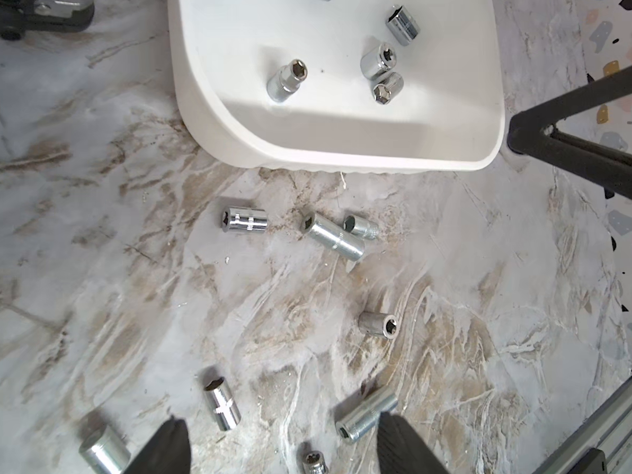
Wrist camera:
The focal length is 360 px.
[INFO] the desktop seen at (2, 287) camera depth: 6.0 inches
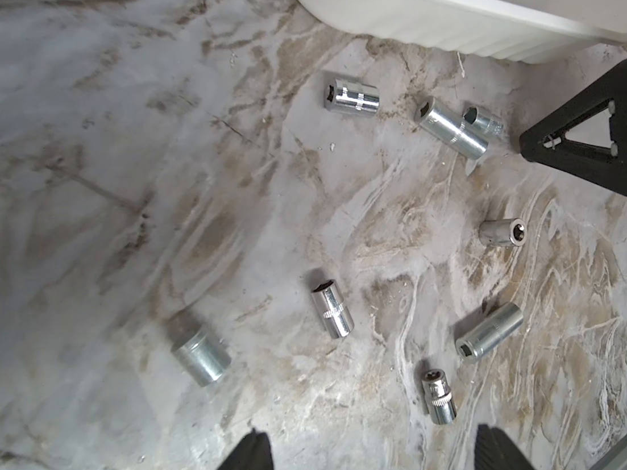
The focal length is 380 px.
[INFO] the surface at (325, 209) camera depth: 7.8 inches
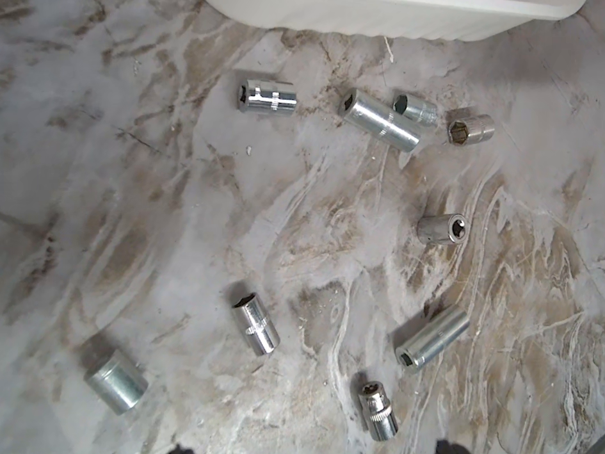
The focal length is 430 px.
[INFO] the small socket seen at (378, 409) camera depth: 8.9 inches
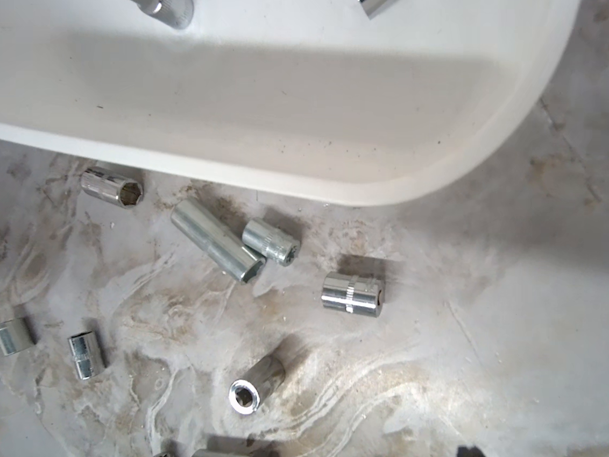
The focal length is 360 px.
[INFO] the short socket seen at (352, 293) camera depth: 6.2 inches
